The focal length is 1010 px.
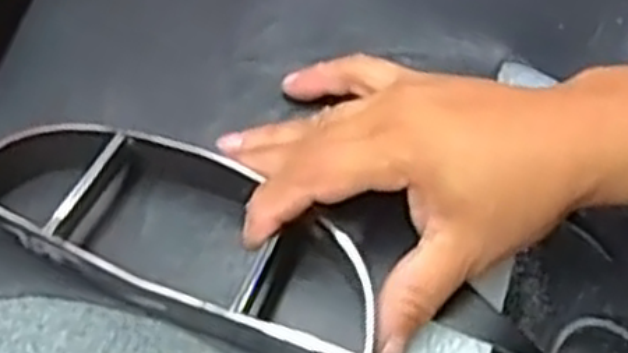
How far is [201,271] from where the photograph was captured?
1.427 ft

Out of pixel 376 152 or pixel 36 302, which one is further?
pixel 36 302

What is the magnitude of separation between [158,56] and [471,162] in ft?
0.577

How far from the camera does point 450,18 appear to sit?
19.05 inches

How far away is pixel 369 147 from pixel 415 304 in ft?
0.216

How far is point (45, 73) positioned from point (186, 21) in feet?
0.243

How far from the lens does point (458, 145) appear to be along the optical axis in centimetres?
38.6

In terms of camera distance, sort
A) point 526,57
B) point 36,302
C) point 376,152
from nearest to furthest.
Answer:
point 376,152 → point 36,302 → point 526,57

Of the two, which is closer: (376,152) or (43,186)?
(376,152)

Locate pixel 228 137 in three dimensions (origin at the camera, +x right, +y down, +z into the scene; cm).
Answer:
(-3.8, -1.7, 44.6)

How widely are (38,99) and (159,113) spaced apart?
6.4 centimetres

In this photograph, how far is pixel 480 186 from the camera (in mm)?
389

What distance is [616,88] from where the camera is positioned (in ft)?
1.310

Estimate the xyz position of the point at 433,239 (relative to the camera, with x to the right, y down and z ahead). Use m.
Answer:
(0.047, 0.025, 0.397)

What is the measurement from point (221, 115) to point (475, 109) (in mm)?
129

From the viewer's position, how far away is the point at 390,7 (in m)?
0.487

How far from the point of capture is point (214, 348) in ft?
1.356

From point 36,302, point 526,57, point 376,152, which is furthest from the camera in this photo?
point 526,57

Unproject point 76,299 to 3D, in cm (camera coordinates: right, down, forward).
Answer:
(-10.1, 5.2, 42.7)

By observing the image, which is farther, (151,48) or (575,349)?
(151,48)

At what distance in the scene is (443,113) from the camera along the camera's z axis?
391mm

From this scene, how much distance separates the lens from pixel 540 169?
1.278ft

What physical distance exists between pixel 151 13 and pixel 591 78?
216 mm
